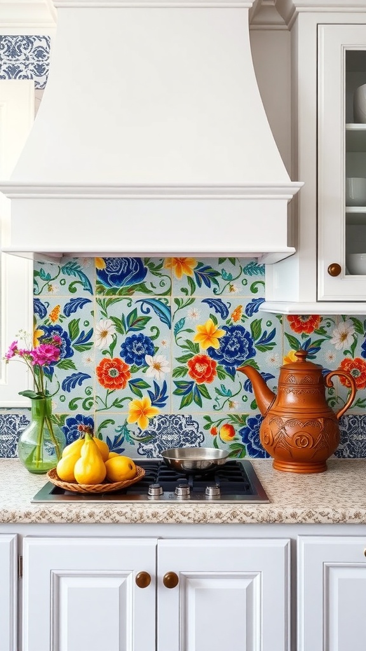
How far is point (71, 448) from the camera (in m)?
1.786
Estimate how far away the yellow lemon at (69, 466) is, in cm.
175.0
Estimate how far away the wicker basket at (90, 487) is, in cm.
169.8
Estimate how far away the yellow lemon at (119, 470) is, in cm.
176.4
